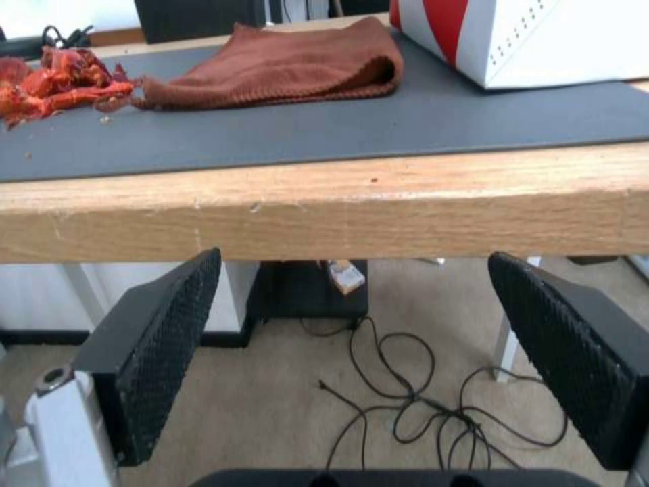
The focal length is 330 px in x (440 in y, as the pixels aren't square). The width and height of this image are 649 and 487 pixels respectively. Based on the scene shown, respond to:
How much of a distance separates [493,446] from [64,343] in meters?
1.51

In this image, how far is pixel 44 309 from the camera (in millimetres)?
1214

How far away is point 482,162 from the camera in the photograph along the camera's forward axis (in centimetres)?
14.0

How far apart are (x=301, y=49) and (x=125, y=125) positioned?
0.649ft

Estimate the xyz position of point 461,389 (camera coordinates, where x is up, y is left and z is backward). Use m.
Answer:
(-0.315, -0.394, -0.971)

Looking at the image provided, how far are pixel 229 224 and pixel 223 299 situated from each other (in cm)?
101.8

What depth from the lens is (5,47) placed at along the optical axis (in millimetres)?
611

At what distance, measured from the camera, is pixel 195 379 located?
3.546ft

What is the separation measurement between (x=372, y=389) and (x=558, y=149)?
928mm

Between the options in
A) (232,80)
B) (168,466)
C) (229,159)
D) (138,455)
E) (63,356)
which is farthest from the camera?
(63,356)

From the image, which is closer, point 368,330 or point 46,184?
point 46,184

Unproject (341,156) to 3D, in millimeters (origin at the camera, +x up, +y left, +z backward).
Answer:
(32, -6, -154)

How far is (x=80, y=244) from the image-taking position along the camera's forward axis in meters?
0.15

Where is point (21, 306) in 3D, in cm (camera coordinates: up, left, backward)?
(-16.6, 114.0, -121.4)

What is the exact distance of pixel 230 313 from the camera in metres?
1.12

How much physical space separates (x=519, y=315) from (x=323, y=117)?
136 mm

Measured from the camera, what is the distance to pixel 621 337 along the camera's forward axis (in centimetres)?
7.6

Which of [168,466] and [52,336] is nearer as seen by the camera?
[168,466]

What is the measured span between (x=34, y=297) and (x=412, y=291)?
1.39 meters

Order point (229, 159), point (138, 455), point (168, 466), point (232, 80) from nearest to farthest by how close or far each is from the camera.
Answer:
1. point (138, 455)
2. point (229, 159)
3. point (232, 80)
4. point (168, 466)

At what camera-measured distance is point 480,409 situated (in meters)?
0.92

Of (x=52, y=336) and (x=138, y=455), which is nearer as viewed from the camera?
(x=138, y=455)

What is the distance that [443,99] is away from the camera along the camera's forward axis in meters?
0.20
